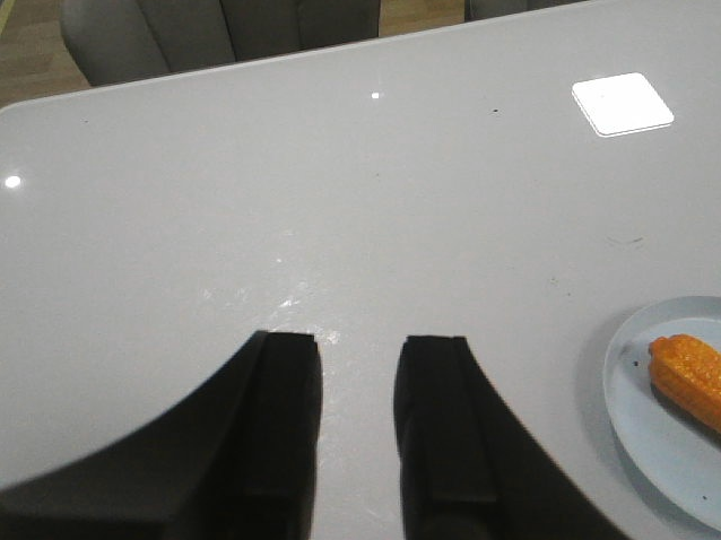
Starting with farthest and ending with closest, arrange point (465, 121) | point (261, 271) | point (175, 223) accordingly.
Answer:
1. point (465, 121)
2. point (175, 223)
3. point (261, 271)

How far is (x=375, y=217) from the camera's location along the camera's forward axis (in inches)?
22.37

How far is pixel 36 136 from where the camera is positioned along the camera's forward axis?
0.696 metres

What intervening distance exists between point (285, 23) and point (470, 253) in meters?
0.642

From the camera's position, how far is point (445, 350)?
0.367 ft

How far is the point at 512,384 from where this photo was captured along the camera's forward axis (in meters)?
0.451

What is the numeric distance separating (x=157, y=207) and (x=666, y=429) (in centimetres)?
52.0

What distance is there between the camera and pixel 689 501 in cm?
39.0

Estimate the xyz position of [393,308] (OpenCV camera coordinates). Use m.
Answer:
(0.030, 0.035, 0.502)

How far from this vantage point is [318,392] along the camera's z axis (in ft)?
0.355

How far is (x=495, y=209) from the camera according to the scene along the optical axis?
55.9cm

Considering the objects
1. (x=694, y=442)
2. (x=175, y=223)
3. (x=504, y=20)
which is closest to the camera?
(x=694, y=442)

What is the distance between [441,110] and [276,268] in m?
0.285

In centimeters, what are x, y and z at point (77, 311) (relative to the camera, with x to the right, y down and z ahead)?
(-26.9, 3.9, 53.4)

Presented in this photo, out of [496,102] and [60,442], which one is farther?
[496,102]

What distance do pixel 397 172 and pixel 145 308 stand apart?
29.2 cm

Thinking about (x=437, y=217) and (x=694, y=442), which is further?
(x=437, y=217)

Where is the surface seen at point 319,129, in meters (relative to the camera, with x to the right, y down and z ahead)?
(-0.049, -0.169, 0.657)

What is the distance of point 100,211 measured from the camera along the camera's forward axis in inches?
23.98

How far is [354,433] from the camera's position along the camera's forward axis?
1.444 ft

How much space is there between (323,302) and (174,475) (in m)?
0.446

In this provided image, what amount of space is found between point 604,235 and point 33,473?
1.744ft

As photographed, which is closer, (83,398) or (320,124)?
(83,398)
